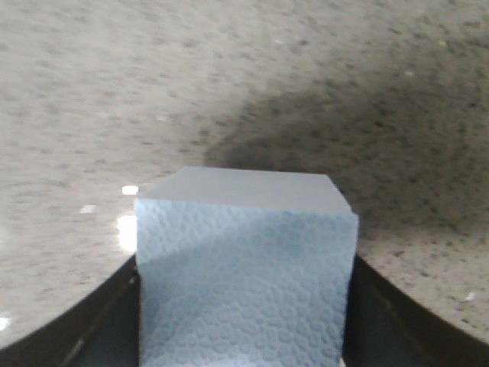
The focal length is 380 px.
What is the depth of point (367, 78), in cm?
15.6
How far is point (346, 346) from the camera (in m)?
0.102
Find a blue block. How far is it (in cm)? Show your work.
Position in the image: (245, 255)
Opposite edges: (138, 267), (351, 267)
Apparent span = 351 − 138 = 213 px
Actual span ≈ 5.5 cm
Distance from the camera = focal length × actual span / apparent span = 380 × 5.5 / 213 = 9.8 cm
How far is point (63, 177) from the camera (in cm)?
18.1
